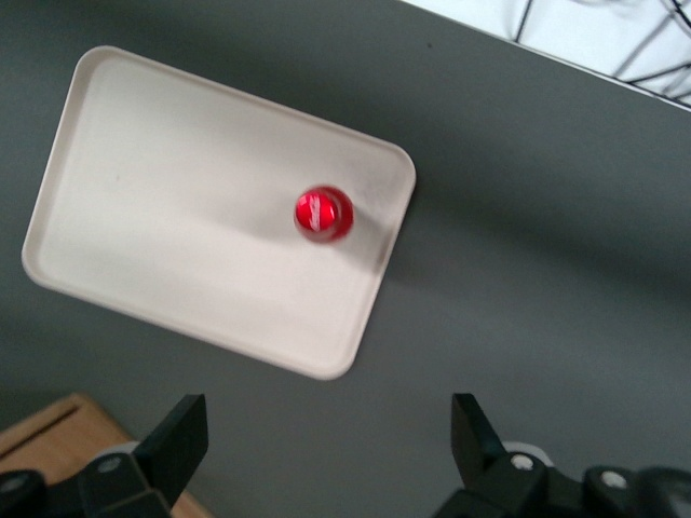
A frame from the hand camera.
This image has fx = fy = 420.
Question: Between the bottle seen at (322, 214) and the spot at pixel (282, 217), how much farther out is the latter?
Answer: 16.4 centimeters farther.

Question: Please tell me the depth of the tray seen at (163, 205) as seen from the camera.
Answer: The depth is 45.5 centimeters.

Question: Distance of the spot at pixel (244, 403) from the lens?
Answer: It's roughly 47.1 centimeters from the lens.

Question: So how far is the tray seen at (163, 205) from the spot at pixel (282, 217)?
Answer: About 13.1 centimeters, straight-line.

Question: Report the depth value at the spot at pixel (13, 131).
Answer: Close to 44.5 centimeters.

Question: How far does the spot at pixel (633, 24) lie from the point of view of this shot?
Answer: Estimated at 46.1 centimeters.

